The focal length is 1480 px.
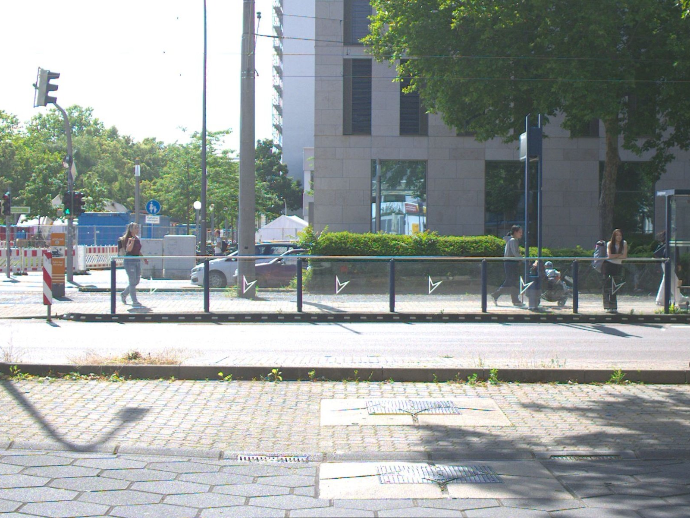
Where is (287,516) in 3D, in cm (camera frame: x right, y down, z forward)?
(-33, 147, 851)

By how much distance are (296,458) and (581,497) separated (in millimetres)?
2380

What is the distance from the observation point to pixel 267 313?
28.1 m

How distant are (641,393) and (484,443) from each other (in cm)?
327

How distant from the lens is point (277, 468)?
1043cm

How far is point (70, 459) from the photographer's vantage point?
1038 centimetres

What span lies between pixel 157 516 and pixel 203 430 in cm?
343

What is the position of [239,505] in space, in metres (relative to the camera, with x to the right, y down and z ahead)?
(-0.64, 1.47, 8.88)

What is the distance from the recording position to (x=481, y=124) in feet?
214

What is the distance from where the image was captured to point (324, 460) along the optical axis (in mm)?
10652

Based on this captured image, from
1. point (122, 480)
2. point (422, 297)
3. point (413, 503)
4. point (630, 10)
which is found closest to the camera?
point (413, 503)

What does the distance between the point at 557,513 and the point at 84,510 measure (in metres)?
2.72

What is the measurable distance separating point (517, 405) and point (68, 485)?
5233mm

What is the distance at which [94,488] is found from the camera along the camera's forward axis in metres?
9.21

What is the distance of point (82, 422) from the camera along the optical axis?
12.0 m

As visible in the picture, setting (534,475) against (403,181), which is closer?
(534,475)

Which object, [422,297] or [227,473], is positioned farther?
[422,297]

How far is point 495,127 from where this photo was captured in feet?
172

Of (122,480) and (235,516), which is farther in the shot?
(122,480)

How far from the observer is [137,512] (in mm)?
8466

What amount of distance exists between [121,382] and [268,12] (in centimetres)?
2173

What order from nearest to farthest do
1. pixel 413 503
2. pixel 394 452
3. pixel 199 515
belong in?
pixel 199 515 → pixel 413 503 → pixel 394 452

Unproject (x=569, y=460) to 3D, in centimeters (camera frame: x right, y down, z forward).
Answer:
(162, 145, 1066)
